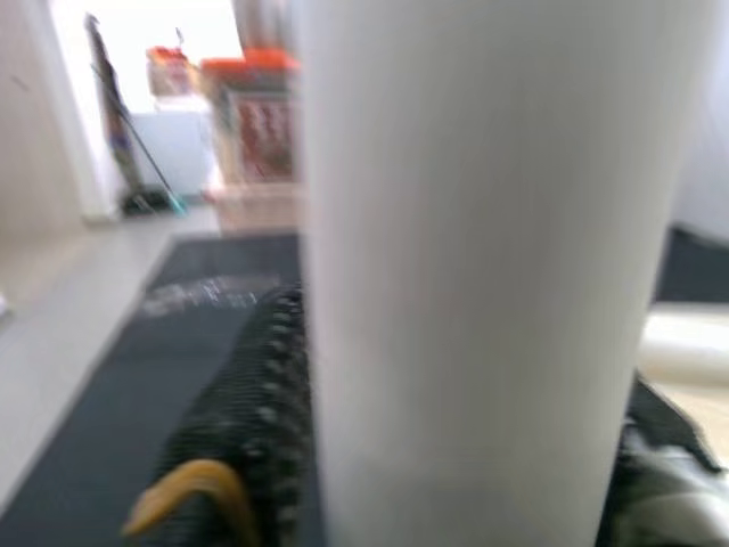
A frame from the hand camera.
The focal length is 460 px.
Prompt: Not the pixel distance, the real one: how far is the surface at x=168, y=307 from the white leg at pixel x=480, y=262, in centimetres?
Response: Roughly 49.8 cm.

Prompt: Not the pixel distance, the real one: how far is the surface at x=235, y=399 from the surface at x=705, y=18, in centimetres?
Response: Roughly 6.9 cm.

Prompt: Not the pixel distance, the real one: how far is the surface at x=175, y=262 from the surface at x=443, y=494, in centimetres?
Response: Roughly 62.2 cm.

